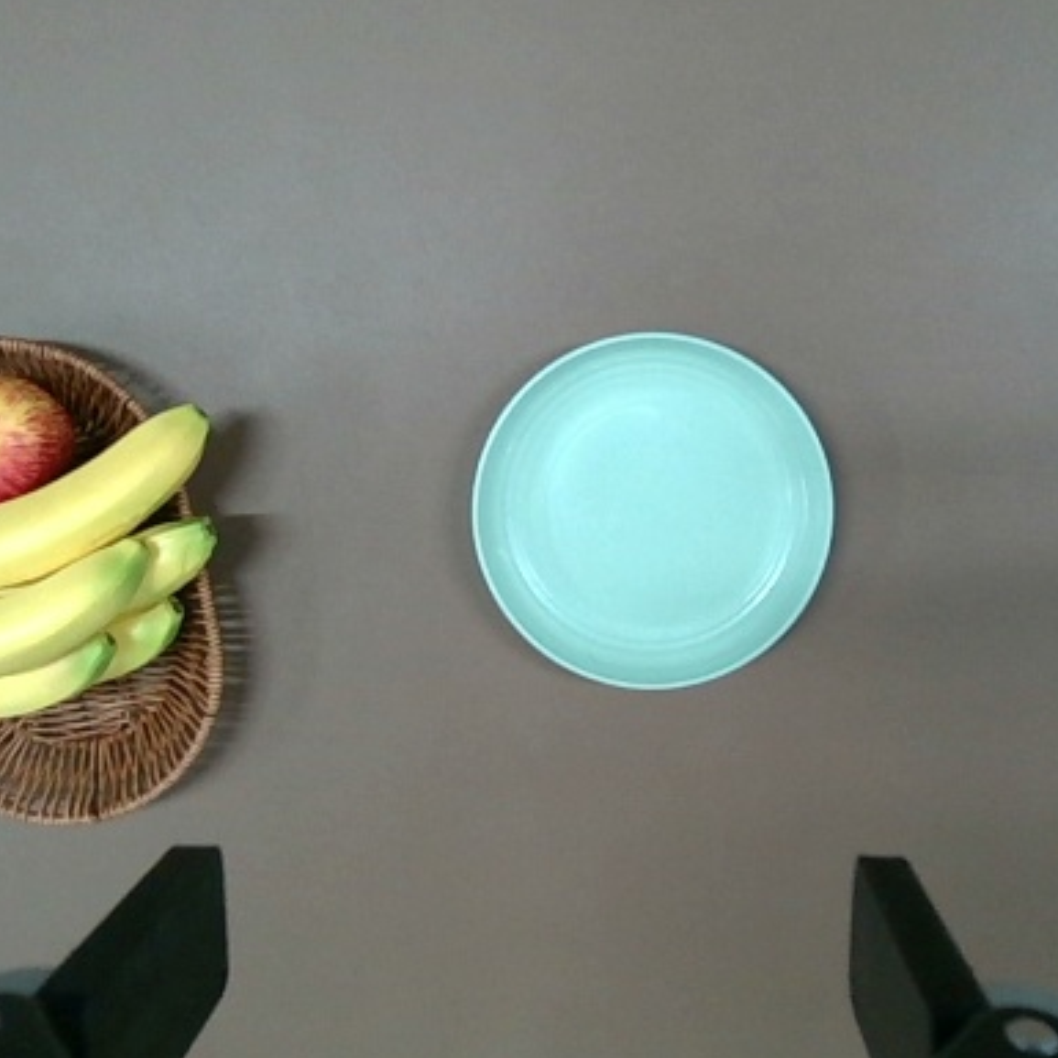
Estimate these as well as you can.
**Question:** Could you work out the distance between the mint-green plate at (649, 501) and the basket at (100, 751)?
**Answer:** Approximately 35.6 cm.

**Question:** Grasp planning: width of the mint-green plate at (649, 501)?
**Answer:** Approximately 19.7 cm.

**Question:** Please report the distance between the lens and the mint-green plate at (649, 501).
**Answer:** Approximately 60.5 cm.

